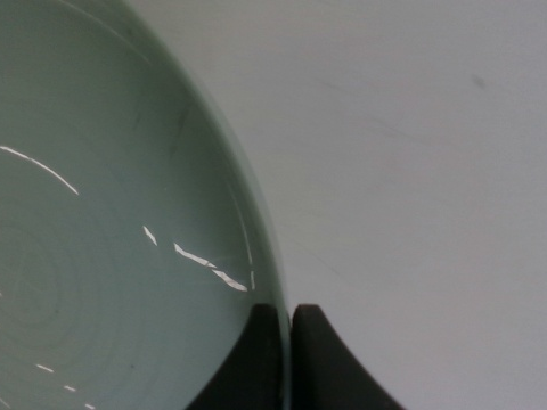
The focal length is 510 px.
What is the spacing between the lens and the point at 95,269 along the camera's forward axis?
0.138 meters

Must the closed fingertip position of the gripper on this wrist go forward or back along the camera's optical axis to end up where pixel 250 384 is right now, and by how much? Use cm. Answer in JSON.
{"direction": "back", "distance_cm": 3.8}

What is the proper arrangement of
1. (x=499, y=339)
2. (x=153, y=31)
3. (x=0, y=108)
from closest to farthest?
1. (x=0, y=108)
2. (x=499, y=339)
3. (x=153, y=31)

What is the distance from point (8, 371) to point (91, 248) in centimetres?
4.6

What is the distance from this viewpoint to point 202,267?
13.9cm

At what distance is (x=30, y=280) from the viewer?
0.461 feet

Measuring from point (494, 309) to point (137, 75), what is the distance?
185 mm

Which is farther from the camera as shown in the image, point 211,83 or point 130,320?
point 211,83

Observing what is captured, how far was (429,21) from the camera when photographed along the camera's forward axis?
0.234m

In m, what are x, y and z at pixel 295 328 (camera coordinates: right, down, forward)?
(0.004, 0.025, 0.103)

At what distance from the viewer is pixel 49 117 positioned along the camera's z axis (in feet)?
0.438

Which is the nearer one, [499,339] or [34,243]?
[34,243]

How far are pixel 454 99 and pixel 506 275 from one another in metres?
0.081

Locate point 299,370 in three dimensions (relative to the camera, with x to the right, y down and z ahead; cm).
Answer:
(0.5, 3.1, 9.6)

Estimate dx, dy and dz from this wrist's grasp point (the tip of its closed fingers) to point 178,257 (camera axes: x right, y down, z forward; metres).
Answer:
(-0.028, -0.018, 0.019)

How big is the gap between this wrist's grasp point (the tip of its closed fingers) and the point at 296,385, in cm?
2.0

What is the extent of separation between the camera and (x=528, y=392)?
0.756ft

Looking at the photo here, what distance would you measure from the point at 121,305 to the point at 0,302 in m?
0.036

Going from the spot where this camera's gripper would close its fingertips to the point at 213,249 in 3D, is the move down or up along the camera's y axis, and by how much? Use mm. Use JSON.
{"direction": "up", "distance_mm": 20}

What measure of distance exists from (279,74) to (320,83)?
0.020 metres

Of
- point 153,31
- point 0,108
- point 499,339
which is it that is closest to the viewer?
point 0,108

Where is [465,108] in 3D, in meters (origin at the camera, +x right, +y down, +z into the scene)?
(0.085, -0.043, 0.233)

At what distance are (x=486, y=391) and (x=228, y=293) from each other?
0.504 ft

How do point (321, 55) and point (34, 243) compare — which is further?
point (321, 55)

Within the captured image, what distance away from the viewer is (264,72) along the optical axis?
0.246 meters

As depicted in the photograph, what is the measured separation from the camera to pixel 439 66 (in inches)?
9.23

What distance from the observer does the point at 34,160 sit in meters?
0.135
